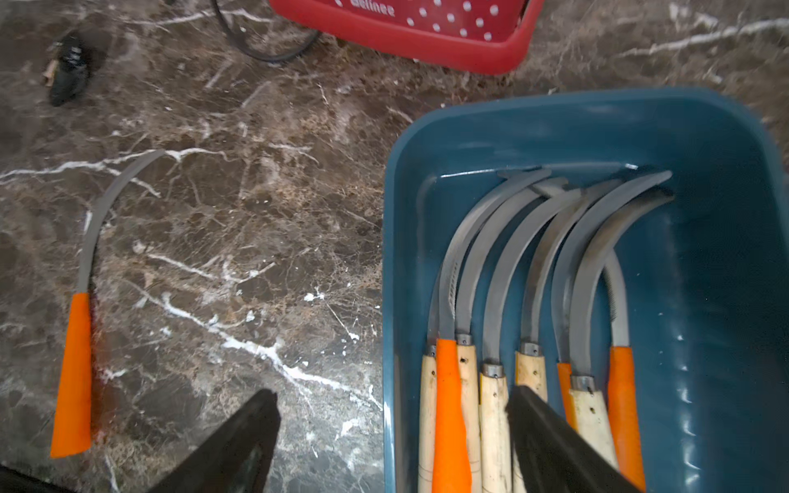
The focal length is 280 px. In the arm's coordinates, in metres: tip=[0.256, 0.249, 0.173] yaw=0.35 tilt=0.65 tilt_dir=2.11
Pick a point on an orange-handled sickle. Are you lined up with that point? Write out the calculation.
Orange-handled sickle: at (72, 411)
Spot straight below the gripper: (419, 338)
Offset right in the image ≈ -0.334 m
Offset up in the image ≈ -0.071 m
Image right, in the arm's axes = (cos(yaw), sin(yaw)) = (cos(0.35), sin(0.35)) = (0.939, 0.343)
Image up, in the arm's axes = (-sin(yaw), cos(yaw)) = (-0.343, 0.939)
Move = offset right * image right + offset up * image up = -0.334 * (0.939, 0.343) + (-0.071) * (-0.343, 0.939) = (-0.289, -0.181) m
Goal = tip + move = (0.256, 0.249) + (-0.289, -0.181) = (-0.033, 0.068) m
Length of the move = sqrt((-0.289)^2 + (-0.181)^2) = 0.341 m
Lined up (within 0.02 m)? 0.341 >= 0.02, so no
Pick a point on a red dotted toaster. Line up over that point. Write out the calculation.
Red dotted toaster: at (464, 35)
Spot straight below the gripper: (419, 338)
Offset right in the image ≈ 0.043 m
Offset up in the image ≈ 0.243 m
Image right, in the arm's axes = (cos(yaw), sin(yaw)) = (cos(0.35), sin(0.35)) = (0.939, 0.343)
Image up, in the arm's axes = (-sin(yaw), cos(yaw)) = (-0.343, 0.939)
Move = offset right * image right + offset up * image up = 0.043 * (0.939, 0.343) + 0.243 * (-0.343, 0.939) = (-0.043, 0.243) m
Goal = tip + move = (0.256, 0.249) + (-0.043, 0.243) = (0.213, 0.492) m
Length of the move = sqrt((-0.043)^2 + 0.243^2) = 0.247 m
Lined up before moving (within 0.02 m)? 0.247 >= 0.02, so no
